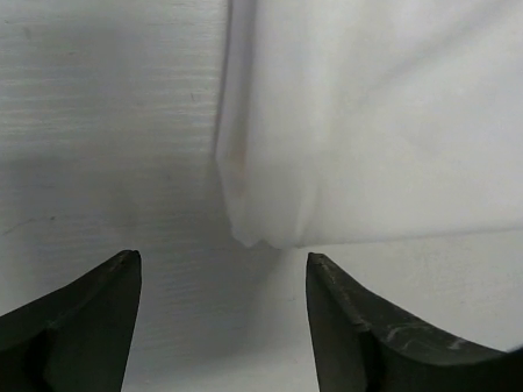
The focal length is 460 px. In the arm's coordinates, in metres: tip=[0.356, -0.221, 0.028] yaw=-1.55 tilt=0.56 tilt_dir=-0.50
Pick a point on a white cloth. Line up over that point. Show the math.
White cloth: at (423, 73)
Spot straight below the gripper: (210, 242)
Error right in the image ~ 0.076 m
Error up in the image ~ 0.055 m
Image right, in the arm's axes = (cos(yaw), sin(yaw)) = (cos(-1.55), sin(-1.55)) = (0.021, -1.000)
Image up, in the arm's axes = (-sin(yaw), cos(yaw)) = (1.000, 0.021)
Move = error right * image right + error up * image up = 0.076 * (0.021, -1.000) + 0.055 * (1.000, 0.021) = (0.057, -0.075) m
Goal = tip + move = (0.356, -0.221) + (0.057, -0.075) = (0.413, -0.296) m
Length of the move = sqrt(0.057**2 + (-0.075)**2) = 0.094 m
Lined up already (within 0.02 m)? 0.094 >= 0.02, so no
